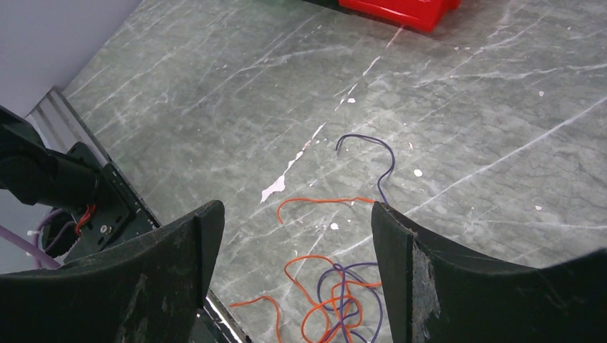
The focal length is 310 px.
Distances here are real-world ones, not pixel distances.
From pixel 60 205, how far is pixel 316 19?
16.07 inches

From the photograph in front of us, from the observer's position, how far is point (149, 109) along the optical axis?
1.542 ft

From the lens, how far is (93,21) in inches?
22.66

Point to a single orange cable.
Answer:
[323,201]

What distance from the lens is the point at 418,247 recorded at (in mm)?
87

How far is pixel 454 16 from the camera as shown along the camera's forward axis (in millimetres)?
341

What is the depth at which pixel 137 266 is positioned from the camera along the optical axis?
75 mm

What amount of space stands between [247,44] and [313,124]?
18.3cm

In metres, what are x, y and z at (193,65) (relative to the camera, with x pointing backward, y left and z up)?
(-0.471, 0.176, 0.160)

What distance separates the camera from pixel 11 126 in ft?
1.075

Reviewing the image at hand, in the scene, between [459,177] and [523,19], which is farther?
[523,19]

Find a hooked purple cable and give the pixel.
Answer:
[393,158]

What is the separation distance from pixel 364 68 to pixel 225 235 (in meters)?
0.247

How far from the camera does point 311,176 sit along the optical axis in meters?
0.333

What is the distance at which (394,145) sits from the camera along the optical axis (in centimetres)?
31.3

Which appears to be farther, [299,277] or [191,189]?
[191,189]

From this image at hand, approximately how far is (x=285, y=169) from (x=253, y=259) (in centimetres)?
10.1

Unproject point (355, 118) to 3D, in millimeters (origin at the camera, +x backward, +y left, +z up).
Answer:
(-339, -50, 56)

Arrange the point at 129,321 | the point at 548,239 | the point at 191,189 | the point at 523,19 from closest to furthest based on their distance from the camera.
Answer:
1. the point at 129,321
2. the point at 548,239
3. the point at 523,19
4. the point at 191,189
